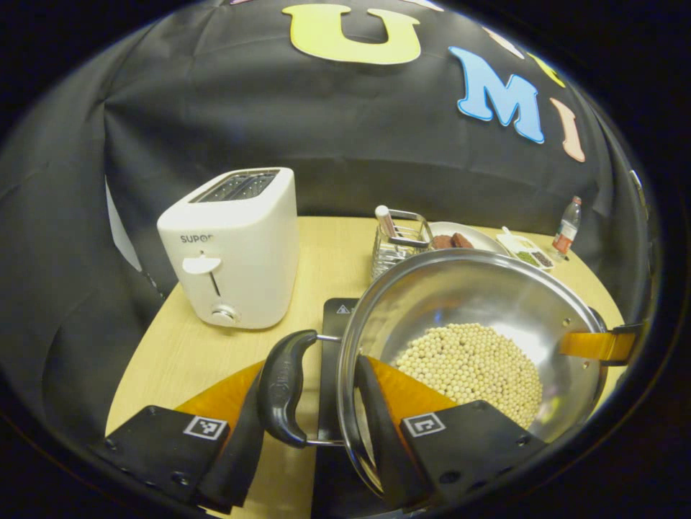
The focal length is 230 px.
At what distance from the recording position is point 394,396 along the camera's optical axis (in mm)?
87

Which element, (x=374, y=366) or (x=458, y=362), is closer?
(x=374, y=366)

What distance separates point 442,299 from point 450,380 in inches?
3.73

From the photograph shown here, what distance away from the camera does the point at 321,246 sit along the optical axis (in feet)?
1.371

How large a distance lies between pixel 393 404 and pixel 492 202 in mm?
637

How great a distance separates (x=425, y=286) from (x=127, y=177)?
695 millimetres

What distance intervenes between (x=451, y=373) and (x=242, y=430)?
0.638ft

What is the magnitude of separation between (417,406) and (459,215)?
1.888 ft

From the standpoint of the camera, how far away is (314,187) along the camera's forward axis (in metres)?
0.452

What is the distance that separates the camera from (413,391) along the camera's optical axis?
91mm

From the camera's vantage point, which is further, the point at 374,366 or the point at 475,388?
the point at 475,388

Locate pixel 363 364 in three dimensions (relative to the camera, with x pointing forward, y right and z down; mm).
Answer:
(124, 12, 70)

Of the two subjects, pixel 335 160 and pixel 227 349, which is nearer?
pixel 227 349

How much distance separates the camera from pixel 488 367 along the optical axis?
0.181 meters

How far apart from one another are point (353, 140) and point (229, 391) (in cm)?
46.2

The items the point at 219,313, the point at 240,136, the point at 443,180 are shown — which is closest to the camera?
the point at 219,313

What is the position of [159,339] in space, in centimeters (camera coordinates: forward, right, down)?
(22.0, -24.9, 12.6)

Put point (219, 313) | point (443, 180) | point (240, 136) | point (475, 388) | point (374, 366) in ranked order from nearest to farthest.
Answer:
point (374, 366), point (475, 388), point (219, 313), point (240, 136), point (443, 180)

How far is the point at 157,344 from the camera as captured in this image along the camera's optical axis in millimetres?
213

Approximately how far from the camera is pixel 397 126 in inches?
15.07

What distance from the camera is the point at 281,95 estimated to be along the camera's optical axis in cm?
32.7

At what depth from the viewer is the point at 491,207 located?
53.3 centimetres

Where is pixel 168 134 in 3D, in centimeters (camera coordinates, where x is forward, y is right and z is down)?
(32.5, -37.5, -32.5)
